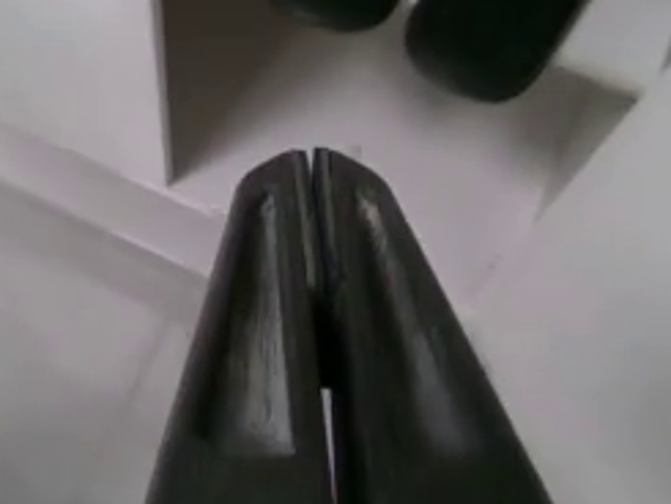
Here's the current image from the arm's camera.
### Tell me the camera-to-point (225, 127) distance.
0.691 m

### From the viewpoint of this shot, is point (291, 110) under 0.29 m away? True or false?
false

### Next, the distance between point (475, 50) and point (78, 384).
0.439 m

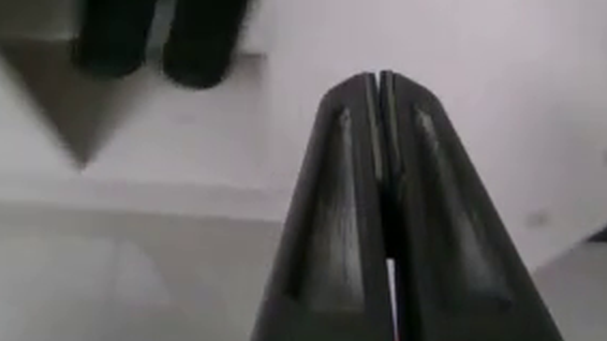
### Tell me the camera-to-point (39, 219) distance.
0.938 m

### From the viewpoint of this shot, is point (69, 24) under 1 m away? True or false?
true

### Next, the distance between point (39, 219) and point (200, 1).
0.421 m

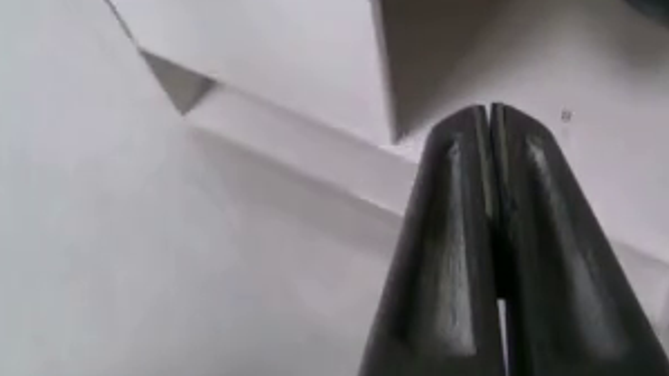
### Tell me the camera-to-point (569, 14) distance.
0.615 m

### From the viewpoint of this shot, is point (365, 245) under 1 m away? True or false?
true

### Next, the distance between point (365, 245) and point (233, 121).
0.196 m

